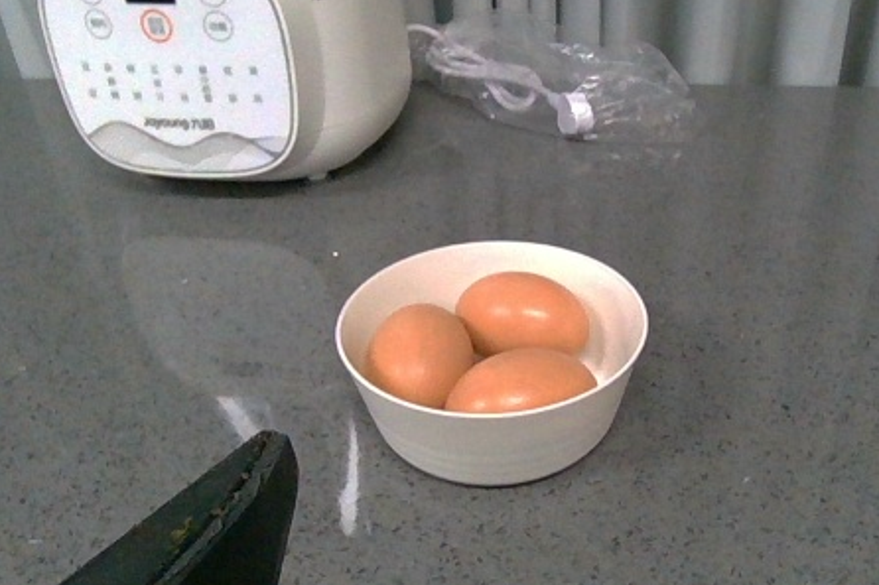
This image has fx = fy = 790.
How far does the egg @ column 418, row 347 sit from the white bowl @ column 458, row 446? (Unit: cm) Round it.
5 cm

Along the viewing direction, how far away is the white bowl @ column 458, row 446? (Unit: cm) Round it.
27 cm

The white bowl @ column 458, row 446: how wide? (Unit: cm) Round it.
11 cm

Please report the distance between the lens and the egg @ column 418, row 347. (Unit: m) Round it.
0.30 m

